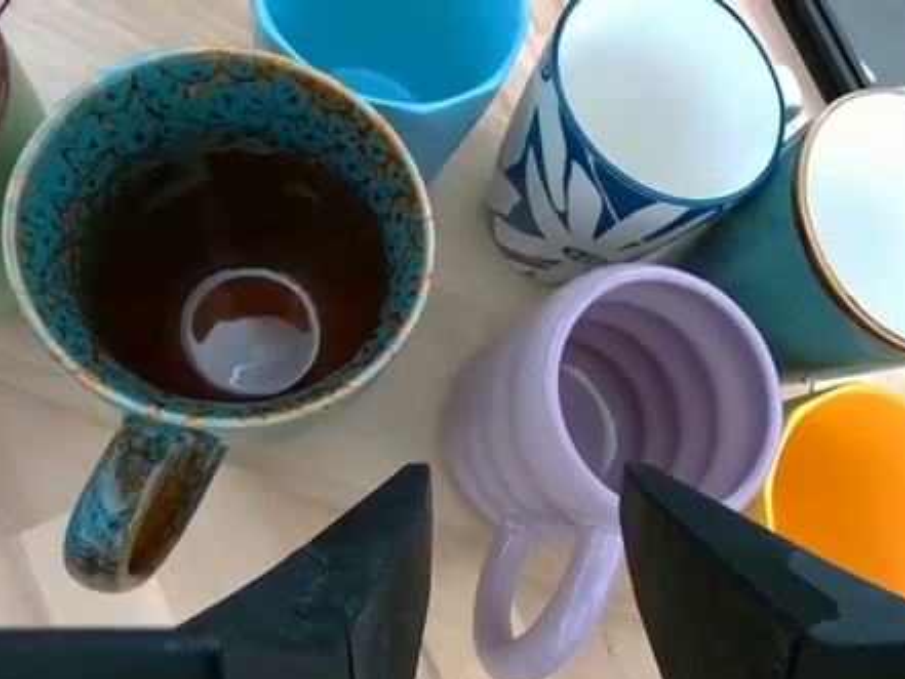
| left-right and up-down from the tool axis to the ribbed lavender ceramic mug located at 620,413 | Right: 2.1 in, down: 2.4 in. |
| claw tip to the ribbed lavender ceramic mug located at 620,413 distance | 7.4 in. |
